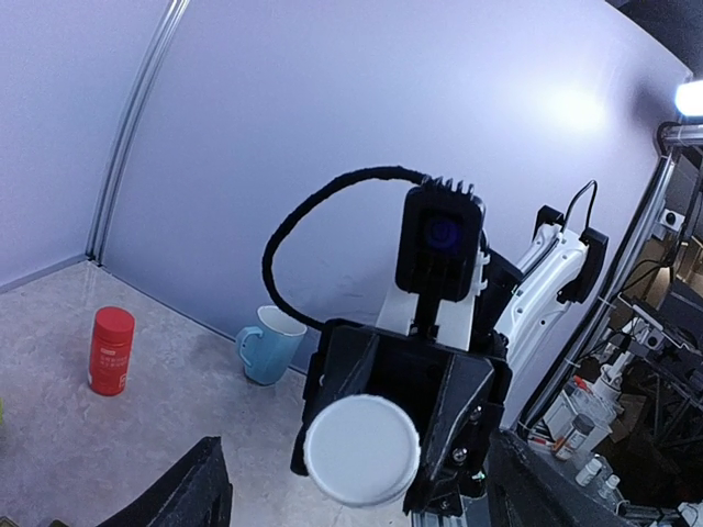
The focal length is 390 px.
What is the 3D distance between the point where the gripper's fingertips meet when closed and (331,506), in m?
0.409

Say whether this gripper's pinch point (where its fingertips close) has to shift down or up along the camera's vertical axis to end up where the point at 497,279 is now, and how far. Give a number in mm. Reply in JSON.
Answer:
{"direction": "up", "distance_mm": 40}

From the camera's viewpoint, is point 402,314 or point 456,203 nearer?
point 456,203

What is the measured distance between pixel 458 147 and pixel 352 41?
0.268 meters

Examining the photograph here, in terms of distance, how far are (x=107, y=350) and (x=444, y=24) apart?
72.1 centimetres

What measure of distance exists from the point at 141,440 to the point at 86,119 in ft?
1.769

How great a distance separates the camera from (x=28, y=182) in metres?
0.462

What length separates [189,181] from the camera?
69.4cm

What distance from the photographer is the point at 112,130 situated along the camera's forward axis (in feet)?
2.070

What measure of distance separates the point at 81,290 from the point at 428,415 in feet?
2.130

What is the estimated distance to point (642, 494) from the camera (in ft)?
5.849

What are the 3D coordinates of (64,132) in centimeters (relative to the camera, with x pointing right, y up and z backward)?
(-48.3, 22.1, -49.9)

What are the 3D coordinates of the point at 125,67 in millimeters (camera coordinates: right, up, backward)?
(-422, 366, -572)

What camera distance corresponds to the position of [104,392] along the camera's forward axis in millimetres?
405

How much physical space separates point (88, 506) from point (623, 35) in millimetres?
1098

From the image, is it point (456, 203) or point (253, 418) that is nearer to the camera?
point (456, 203)

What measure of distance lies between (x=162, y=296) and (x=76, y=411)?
42.0 centimetres

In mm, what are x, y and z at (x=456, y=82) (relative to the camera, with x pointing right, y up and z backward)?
(181, 317, -612)

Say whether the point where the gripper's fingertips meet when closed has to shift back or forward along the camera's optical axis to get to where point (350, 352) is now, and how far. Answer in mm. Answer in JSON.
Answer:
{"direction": "forward", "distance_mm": 69}

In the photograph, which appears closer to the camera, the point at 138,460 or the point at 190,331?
the point at 138,460

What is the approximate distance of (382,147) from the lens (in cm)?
65.2

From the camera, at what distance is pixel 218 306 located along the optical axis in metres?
0.751

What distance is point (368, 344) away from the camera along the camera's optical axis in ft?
0.546

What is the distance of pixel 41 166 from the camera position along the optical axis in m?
0.479

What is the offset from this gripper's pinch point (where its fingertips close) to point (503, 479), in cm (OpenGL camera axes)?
(3.6, -0.2, 1.3)

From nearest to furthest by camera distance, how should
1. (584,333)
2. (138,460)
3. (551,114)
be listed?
(138,460), (551,114), (584,333)

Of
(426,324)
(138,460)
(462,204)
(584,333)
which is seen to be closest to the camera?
(462,204)
